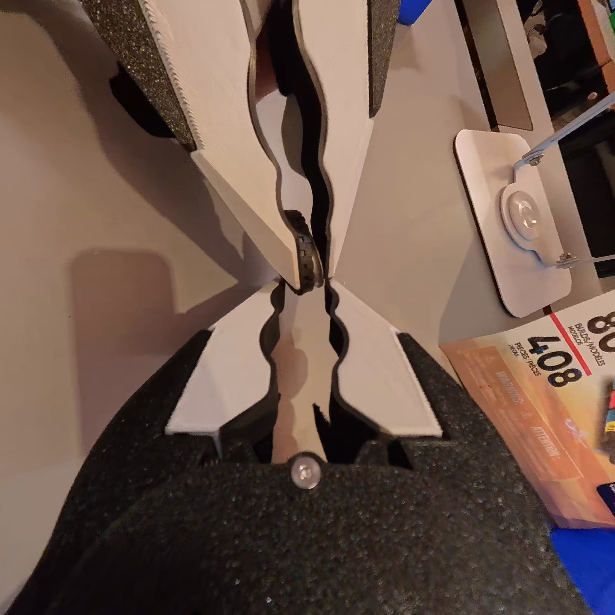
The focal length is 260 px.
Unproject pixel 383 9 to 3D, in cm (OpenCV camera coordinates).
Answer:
(2.4, -9.4, 8.2)

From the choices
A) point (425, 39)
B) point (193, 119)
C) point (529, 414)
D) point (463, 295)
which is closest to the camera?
point (193, 119)

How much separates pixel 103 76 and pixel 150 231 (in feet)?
0.325

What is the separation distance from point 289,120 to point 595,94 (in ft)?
5.515

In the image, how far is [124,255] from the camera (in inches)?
5.85

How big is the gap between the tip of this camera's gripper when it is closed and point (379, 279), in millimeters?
94

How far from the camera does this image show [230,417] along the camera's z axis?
0.065 metres

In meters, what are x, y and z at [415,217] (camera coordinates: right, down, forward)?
(0.105, -0.087, 0.252)

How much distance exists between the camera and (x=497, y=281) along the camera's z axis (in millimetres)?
283

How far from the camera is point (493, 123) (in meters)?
0.344

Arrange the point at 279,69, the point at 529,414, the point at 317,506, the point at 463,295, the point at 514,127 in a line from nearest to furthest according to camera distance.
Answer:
the point at 317,506
the point at 279,69
the point at 529,414
the point at 463,295
the point at 514,127

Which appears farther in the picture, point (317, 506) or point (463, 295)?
point (463, 295)

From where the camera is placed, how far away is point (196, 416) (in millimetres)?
65

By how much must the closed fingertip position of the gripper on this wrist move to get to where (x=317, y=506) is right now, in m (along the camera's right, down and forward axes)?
(0.001, 0.051, -0.106)

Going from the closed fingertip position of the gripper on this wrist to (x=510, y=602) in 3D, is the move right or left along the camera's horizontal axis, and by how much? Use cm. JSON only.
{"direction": "right", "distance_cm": 2.9}

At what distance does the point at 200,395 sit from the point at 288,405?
114 millimetres

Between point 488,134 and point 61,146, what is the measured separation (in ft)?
1.377

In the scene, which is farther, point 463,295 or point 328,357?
point 463,295

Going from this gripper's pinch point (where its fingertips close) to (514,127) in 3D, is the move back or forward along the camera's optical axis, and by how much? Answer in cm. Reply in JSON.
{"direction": "forward", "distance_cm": 20.5}

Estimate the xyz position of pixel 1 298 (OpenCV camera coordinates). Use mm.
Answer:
(-148, -5, 125)

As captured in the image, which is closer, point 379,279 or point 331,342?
point 331,342

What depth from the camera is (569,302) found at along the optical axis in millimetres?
351

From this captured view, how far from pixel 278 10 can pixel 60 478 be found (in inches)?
8.32

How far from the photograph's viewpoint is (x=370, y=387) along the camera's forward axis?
0.073 m

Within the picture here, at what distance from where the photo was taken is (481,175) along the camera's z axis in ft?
0.987

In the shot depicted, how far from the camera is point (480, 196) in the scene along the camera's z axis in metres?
0.294
